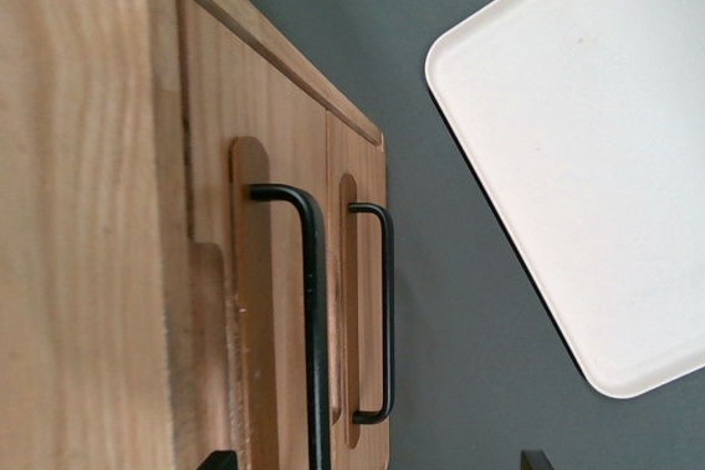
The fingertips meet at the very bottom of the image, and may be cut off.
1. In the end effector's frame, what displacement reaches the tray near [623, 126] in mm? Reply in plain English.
Travel 205 millimetres right, 168 millimetres up and 297 millimetres forward.
